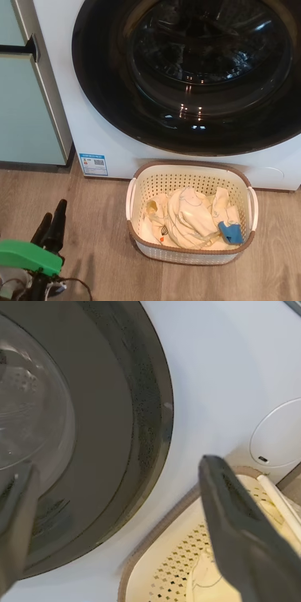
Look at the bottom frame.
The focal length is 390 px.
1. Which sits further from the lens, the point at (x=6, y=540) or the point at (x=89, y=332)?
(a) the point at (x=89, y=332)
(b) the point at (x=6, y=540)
a
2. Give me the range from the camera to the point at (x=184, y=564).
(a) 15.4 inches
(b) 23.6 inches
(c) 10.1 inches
b
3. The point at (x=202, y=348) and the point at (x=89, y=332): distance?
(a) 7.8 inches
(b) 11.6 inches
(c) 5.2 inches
c
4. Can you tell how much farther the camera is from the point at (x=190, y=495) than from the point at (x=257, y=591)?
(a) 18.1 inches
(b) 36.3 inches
a
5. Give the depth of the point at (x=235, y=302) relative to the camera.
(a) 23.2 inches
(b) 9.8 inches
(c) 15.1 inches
c
